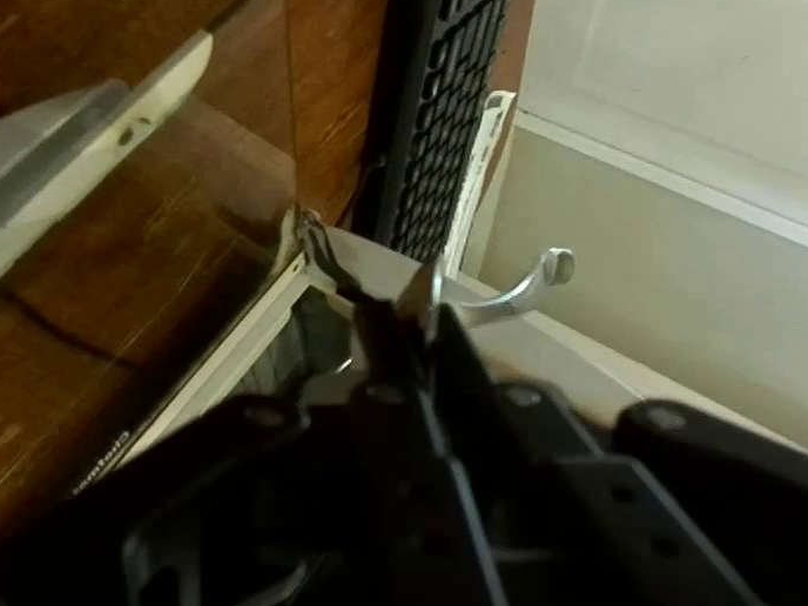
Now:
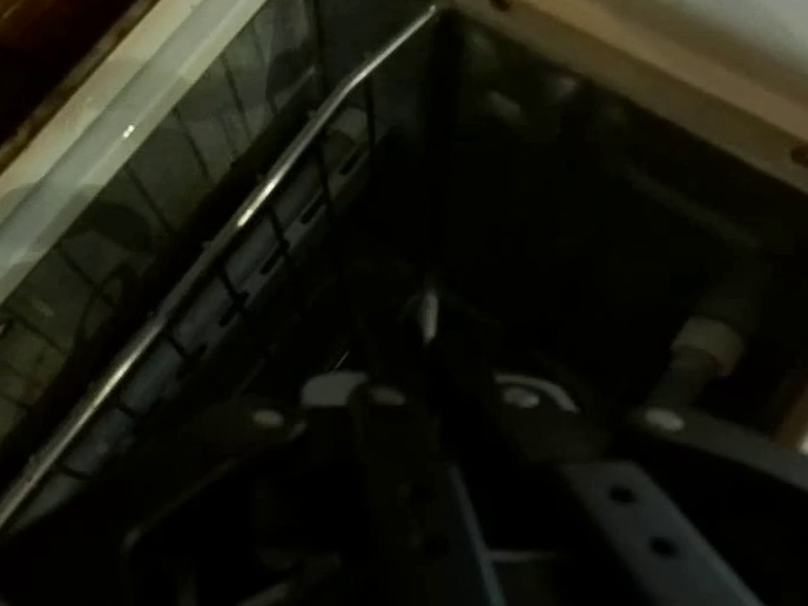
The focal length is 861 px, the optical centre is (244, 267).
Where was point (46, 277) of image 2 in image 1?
hidden
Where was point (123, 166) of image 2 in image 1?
hidden
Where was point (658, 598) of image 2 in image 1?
on the gripper
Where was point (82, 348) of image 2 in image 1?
hidden
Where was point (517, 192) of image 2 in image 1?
hidden
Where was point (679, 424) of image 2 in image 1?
on the gripper
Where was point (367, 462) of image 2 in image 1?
on the gripper
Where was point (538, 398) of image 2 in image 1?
on the gripper
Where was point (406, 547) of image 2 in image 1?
on the gripper
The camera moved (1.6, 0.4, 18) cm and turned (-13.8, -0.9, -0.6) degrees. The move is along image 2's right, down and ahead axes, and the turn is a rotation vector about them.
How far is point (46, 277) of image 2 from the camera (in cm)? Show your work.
Same point in image 1: hidden, so can't triangulate
Depth ≈ 23.0 cm
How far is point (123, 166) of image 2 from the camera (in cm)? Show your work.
Same point in image 1: hidden, so can't triangulate
Depth ≈ 22.2 cm
